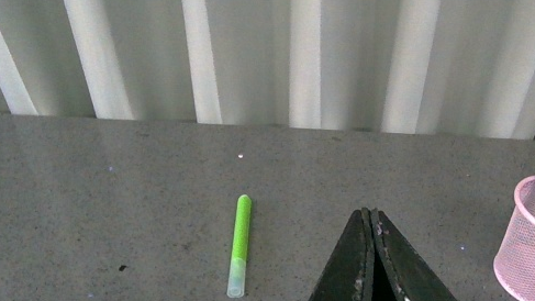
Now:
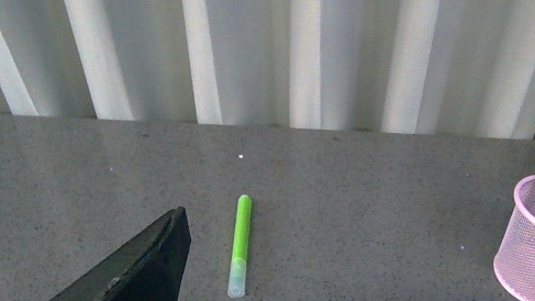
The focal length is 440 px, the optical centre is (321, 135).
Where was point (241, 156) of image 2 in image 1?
[240, 156]
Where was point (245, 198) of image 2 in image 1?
[245, 198]
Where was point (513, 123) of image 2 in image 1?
[514, 123]
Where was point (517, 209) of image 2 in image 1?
[518, 209]
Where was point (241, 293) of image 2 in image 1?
[240, 294]
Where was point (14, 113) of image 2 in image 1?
[14, 112]
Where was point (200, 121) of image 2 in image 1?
[200, 120]
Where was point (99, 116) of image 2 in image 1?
[98, 116]
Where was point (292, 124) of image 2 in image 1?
[292, 124]
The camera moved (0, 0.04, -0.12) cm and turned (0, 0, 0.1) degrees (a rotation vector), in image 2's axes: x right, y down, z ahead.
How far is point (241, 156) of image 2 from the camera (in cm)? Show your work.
In image 1: (240, 156)
Lens distortion: small
Without the rotation = (240, 156) rotated by (0, 0, -0.1) degrees = (240, 156)
Parallax in x = 240 − 241 = -1 px, too small to triangulate
Depth ≈ 60.9 cm
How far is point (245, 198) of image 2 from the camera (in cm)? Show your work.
In image 1: (245, 198)
Lens distortion: small
Without the rotation = (245, 198) rotated by (0, 0, -0.1) degrees = (245, 198)
Parallax in x = 245 − 245 = 0 px, too small to triangulate
Depth ≈ 51.2 cm
